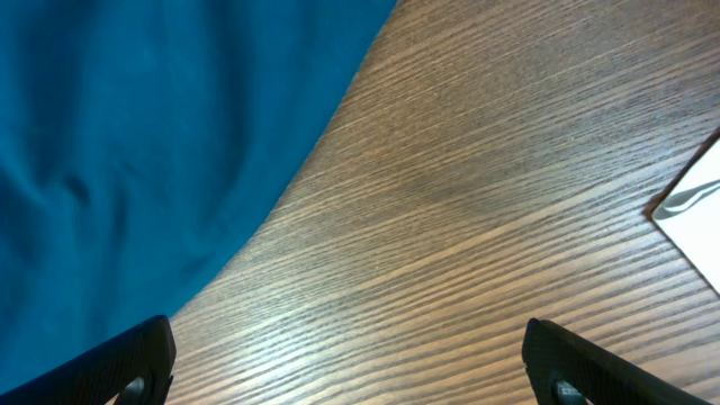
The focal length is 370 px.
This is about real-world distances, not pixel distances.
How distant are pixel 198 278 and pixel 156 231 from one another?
0.033 meters

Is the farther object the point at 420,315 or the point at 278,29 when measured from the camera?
the point at 420,315

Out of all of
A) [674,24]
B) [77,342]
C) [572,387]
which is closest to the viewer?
[572,387]

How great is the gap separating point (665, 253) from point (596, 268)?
3.2cm

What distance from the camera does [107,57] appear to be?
16.6cm

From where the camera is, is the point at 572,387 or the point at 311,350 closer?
the point at 572,387

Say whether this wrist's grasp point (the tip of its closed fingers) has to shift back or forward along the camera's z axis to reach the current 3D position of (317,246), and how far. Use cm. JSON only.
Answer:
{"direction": "forward", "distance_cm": 9.3}

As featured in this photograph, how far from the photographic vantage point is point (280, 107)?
0.546 feet

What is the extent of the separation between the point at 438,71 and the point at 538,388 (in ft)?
0.406

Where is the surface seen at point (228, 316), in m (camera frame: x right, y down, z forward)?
(-0.072, 0.065, 0.205)

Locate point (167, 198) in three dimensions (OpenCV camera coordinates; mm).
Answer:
(-96, -2, 184)

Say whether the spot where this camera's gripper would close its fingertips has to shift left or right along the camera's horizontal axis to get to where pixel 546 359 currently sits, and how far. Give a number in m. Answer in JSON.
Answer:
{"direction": "right", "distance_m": 0.045}

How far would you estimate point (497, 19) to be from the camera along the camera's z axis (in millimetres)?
150

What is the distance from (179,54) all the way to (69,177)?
0.090 metres

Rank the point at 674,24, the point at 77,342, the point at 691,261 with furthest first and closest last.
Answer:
the point at 77,342 → the point at 691,261 → the point at 674,24

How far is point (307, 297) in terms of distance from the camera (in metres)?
0.197

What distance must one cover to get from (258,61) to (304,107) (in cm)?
2.8

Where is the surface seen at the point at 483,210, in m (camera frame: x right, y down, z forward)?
(0.061, 0.005, 0.175)

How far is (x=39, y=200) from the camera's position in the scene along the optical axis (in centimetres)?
19.1

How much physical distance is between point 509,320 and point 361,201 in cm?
10.1

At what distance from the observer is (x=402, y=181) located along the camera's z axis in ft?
0.570

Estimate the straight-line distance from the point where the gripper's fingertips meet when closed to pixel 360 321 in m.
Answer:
0.108

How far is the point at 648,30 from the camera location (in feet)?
0.482

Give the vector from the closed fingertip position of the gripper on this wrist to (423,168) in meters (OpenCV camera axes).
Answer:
(0.032, -0.050, 0.076)

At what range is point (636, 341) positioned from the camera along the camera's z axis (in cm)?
19.0

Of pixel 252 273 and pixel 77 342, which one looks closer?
pixel 252 273

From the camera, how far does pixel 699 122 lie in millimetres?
156
